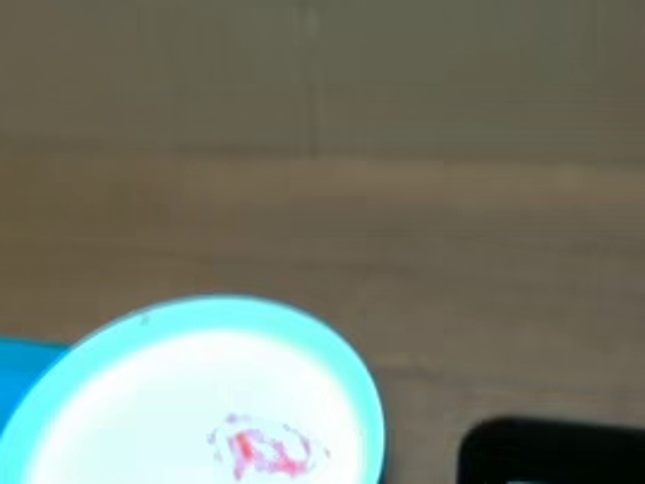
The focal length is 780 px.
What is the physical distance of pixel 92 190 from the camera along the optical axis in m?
0.649

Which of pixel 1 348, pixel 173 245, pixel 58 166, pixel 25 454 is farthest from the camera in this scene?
pixel 58 166

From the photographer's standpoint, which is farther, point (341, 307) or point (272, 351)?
point (341, 307)

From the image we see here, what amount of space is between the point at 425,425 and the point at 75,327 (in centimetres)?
23.2

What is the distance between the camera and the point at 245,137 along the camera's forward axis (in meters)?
0.687

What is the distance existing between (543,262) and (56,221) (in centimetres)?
36.9

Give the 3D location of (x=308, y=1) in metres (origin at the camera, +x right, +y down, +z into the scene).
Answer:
(-0.012, -0.191, 0.609)

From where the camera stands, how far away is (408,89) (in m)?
0.630

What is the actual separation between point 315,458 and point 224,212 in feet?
0.895

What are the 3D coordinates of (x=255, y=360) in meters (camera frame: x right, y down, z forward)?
(-0.037, 0.064, 0.426)

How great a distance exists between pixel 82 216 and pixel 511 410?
14.41 inches

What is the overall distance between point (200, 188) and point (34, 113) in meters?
0.209

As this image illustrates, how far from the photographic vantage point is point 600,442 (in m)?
0.345

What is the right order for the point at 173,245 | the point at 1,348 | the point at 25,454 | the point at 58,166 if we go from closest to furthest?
the point at 25,454 → the point at 1,348 → the point at 173,245 → the point at 58,166

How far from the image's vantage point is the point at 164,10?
0.640 meters

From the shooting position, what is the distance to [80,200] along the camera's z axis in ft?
2.079

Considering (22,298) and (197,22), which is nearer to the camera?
(22,298)

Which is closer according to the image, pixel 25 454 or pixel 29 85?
pixel 25 454

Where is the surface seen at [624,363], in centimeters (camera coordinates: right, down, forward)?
(16.5, 6.6, 43.9)

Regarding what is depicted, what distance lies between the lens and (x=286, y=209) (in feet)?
1.969

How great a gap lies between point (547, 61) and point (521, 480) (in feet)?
1.139

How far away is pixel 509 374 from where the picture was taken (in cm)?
43.5

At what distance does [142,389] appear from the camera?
419 millimetres
